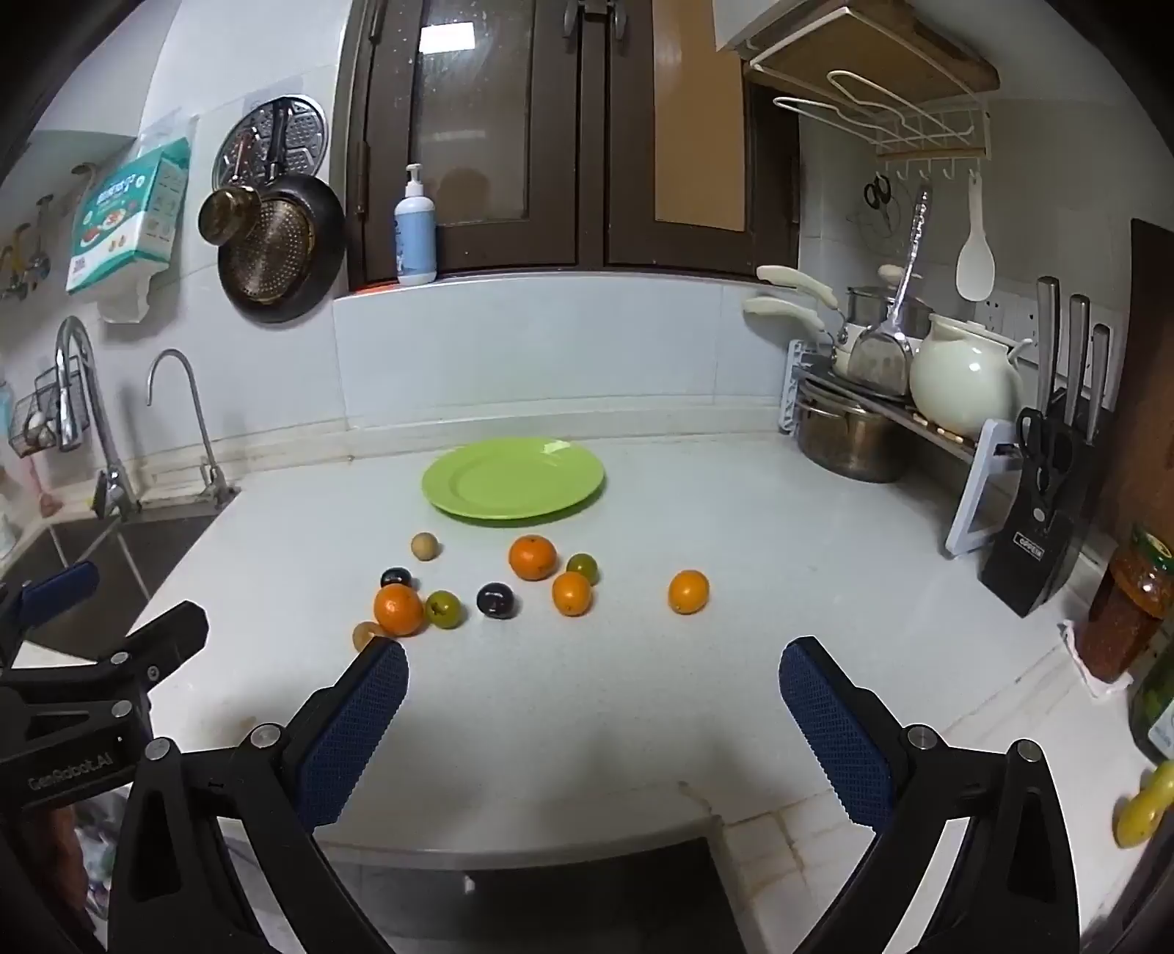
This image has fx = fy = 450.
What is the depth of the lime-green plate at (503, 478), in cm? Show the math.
Actual span ~ 21.6 cm
Opposite edges: (423, 478), (603, 478)
Span in pixels = 603 - 423 = 180 px
Depth = focal length * actual span / span in pixels = 450 * 21.6 / 180 = 54.0 cm
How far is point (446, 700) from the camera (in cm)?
26.8
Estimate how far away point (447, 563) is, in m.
0.40
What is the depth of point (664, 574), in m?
0.39
